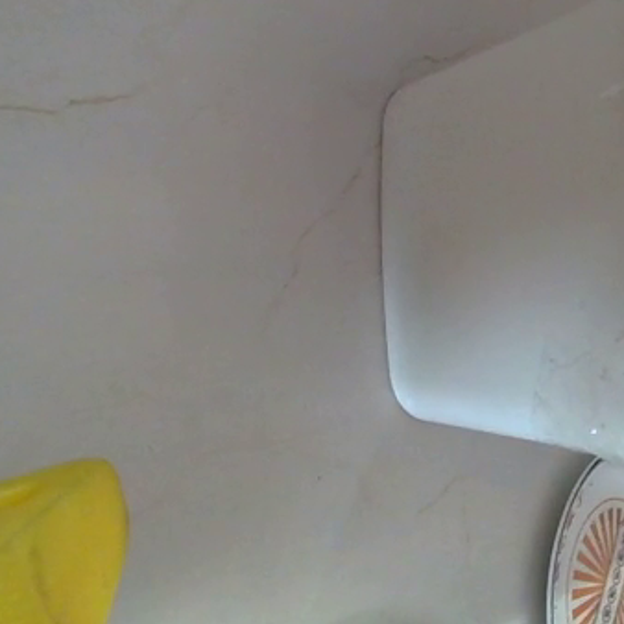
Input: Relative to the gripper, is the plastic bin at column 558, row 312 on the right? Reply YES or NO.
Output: YES
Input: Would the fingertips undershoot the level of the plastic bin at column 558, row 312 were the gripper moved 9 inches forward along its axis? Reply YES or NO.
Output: NO
